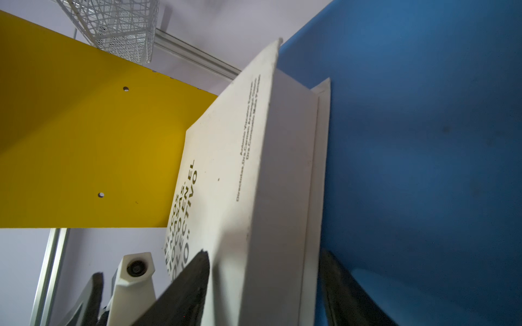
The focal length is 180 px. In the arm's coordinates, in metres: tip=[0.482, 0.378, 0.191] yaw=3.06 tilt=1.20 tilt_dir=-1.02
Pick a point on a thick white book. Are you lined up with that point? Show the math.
Thick white book: pixel (247, 208)
Going straight down, the gripper lands at: (261, 261)
Gap right in the picture: about 0.012 m (measured in the arm's xy plane; from this camera angle, the point appears left of the landing spot)
Gap up in the picture: about 0.022 m
Picture right, in the arm's axes = (cos(yaw), sin(yaw)) = (cos(3.06), sin(3.06)) = (-0.997, 0.082)
Picture up, in the arm's axes = (-sin(yaw), cos(yaw)) = (-0.082, -0.997)
Move = gap right * picture right + gap up * picture up = 0.012 * (-0.997, 0.082) + 0.022 * (-0.082, -0.997) = (-0.014, -0.021) m
Target = tip + move = (0.482, 0.378) + (-0.014, -0.021) = (0.468, 0.357) m
Distance to move = sqrt((-0.014)^2 + (-0.021)^2) = 0.025 m
Lined up (within 0.02 m)? 0.025 >= 0.02, so no
